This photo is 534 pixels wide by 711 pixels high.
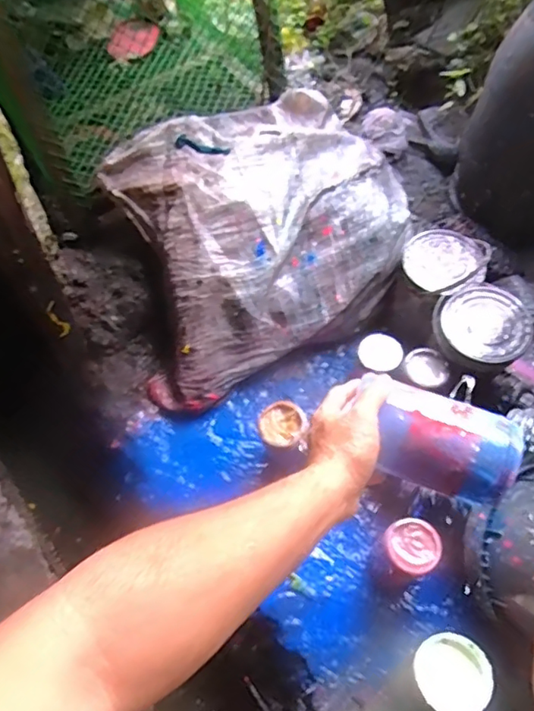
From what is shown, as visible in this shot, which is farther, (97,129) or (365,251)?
(97,129)

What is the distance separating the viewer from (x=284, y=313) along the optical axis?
1.205m

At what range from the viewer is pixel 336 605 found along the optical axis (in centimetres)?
105.7

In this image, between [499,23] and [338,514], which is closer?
[338,514]

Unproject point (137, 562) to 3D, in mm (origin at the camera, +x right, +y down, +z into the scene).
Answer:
(-82, 132, 349)

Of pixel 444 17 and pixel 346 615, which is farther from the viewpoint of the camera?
pixel 444 17

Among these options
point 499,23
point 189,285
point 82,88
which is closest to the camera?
point 189,285

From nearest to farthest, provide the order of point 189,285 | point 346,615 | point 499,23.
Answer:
point 346,615
point 189,285
point 499,23

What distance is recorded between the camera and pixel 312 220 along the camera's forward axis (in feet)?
3.970

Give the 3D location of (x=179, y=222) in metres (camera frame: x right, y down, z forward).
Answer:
(-0.193, -0.293, 1.206)

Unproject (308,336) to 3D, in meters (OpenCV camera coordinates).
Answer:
(0.093, -0.044, 1.238)

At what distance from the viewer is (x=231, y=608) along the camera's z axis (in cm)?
38.4

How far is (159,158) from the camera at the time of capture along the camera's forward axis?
49.76 inches

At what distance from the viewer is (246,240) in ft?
3.894

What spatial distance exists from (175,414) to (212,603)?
2.928 feet

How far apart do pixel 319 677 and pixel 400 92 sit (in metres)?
1.601

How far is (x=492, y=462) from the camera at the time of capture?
1.722 ft

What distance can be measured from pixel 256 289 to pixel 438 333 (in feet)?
1.276

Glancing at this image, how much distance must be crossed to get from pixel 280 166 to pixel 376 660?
103.6 cm

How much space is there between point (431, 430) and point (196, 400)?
75.4cm

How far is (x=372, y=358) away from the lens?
3.803 ft

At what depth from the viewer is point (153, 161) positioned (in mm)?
1262

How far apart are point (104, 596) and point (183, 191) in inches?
40.42
